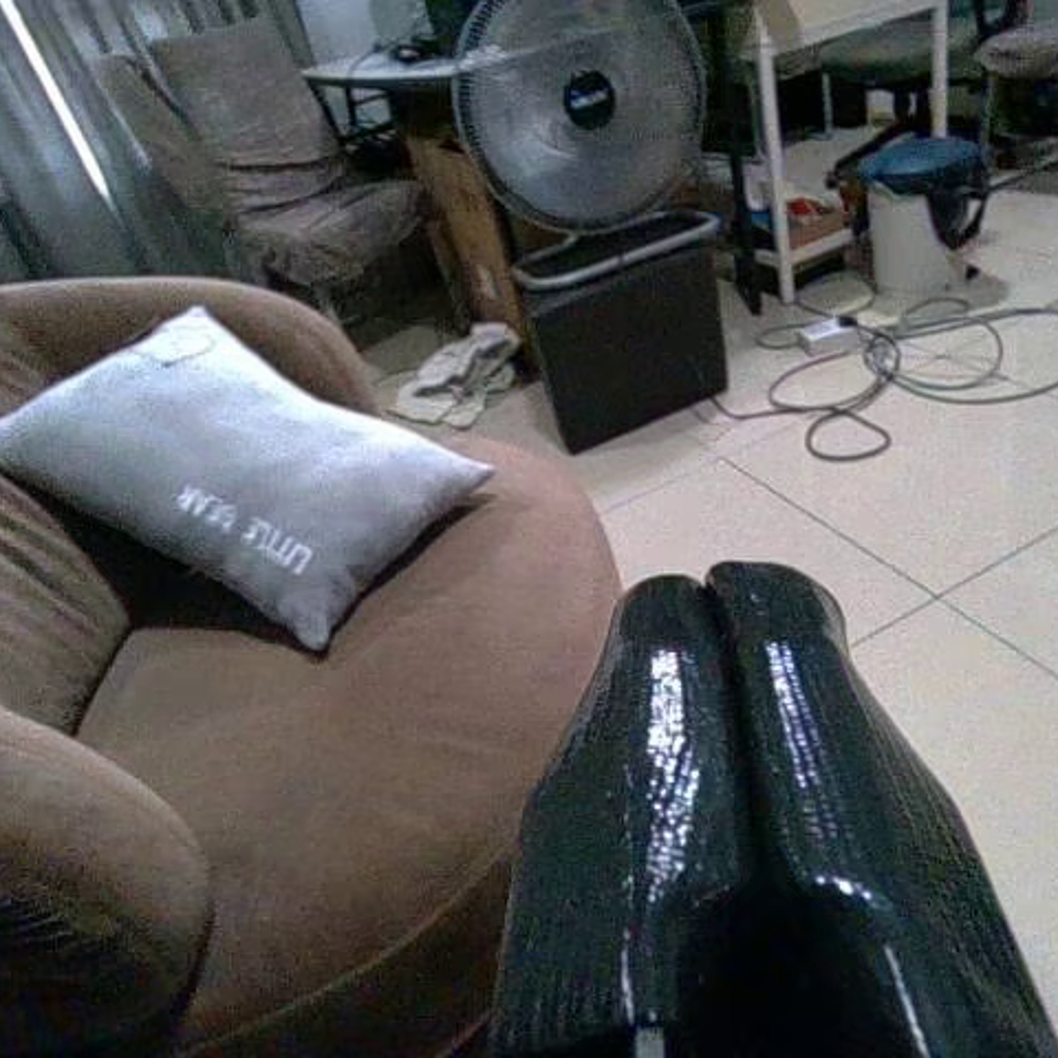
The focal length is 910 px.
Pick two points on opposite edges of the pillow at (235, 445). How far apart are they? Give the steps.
Actual size ≈ 21.4 cm
Edge pixels: (171, 557), (277, 374)
Apparent size = sqrt((277 - 171)^2 + (557 - 374)^2) = 211 px
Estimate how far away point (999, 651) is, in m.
1.180
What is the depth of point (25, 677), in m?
0.792
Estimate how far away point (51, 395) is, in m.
0.882
